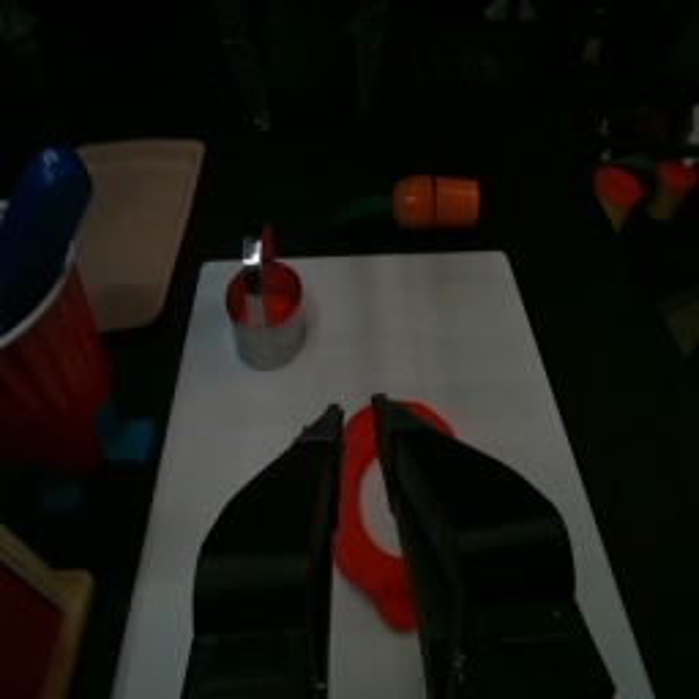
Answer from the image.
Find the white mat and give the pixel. [410, 329]
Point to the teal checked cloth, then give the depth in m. I don't see any teal checked cloth in this image.
